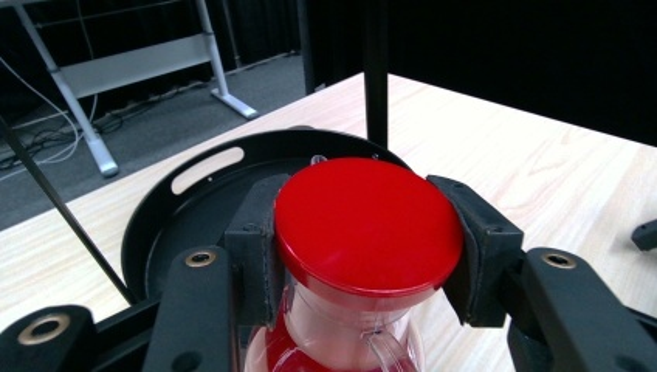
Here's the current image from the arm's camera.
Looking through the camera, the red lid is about 7.9 centimeters away.
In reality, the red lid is 4.4 centimeters wide.
